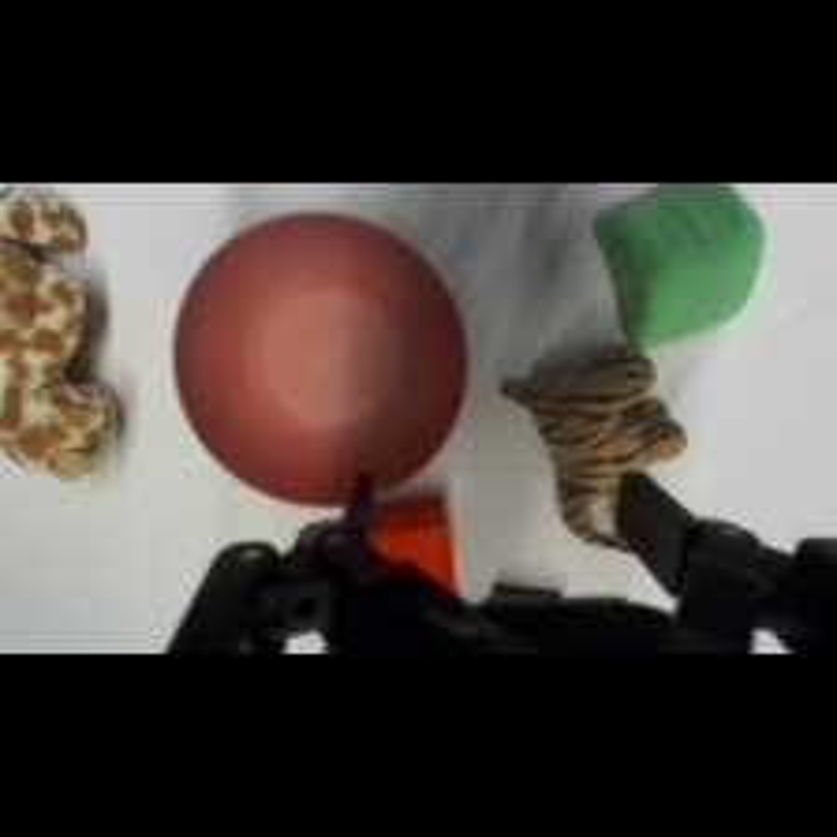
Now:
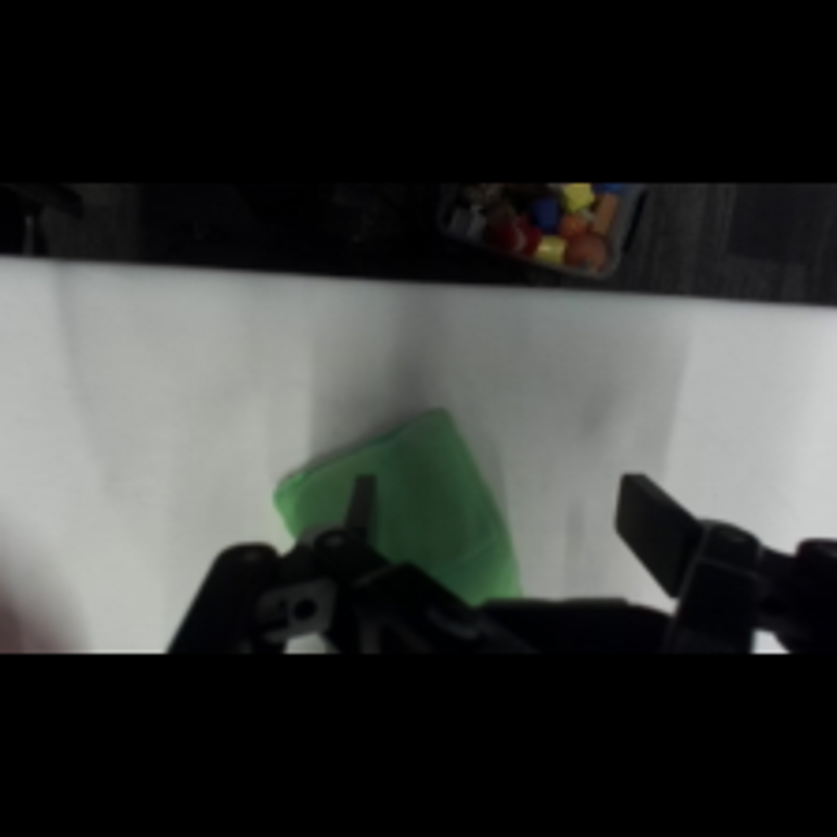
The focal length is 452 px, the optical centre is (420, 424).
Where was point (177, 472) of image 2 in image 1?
[531, 208]
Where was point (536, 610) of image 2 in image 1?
on the gripper
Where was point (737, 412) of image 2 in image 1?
out of view
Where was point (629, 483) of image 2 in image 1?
on the gripper
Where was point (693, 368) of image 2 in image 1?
out of view
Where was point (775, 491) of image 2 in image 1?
out of view
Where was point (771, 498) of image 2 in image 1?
out of view
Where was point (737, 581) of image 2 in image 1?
on the gripper
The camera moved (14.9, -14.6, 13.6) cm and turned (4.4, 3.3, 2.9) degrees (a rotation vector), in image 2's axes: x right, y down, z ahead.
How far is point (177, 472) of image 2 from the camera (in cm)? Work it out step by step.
Match in image 1: (531, 208)
Lens distortion: small
Without the rotation = (531, 208) rotated by (-4.4, -3.3, -2.9) degrees = (491, 247)
Shift in x = 491 - 177 = 314 px
Pixels from centre = 491 - 420 = 71 px
Depth = (focal length * move right - pixels from centre * move ahead) / shift = (452 * 14.9 - 71 * 13.6) / 314 = (6734.8 - 965.6) / 314 = 5769.2 / 314 = 18.4 cm
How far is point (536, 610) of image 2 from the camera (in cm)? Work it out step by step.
Match in image 1: it moves with the camera, so can't triangulate
Estimated depth ~ 8.6 cm
